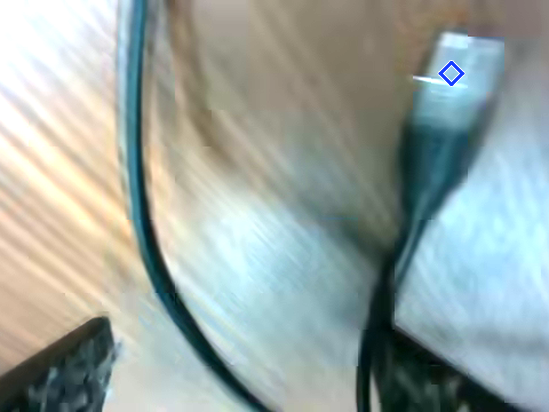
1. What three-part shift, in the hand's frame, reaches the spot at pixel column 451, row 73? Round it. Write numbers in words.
three centimetres to the right / seven centimetres up / one centimetre back
